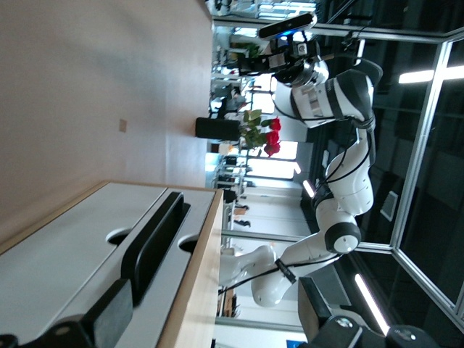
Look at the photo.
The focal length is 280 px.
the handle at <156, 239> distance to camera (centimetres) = 27.4
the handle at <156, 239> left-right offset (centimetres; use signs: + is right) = -6.6
